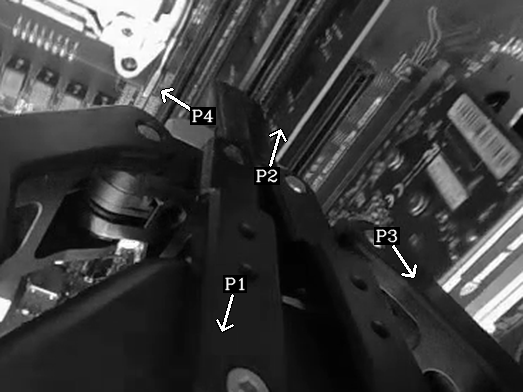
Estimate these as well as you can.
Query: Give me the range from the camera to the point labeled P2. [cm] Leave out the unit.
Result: 19.4
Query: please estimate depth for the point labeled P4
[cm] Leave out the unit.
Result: 18.7
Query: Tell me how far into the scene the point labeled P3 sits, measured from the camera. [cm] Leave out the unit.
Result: 12.1
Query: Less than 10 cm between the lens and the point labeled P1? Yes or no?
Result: Yes
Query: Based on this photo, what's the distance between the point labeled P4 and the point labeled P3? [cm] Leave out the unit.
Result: 10.5
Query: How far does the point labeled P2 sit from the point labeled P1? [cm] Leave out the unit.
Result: 12.8
